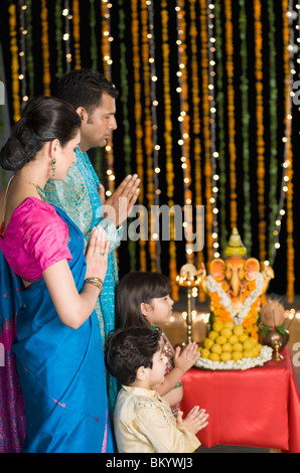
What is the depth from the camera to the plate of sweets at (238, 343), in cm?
471.2
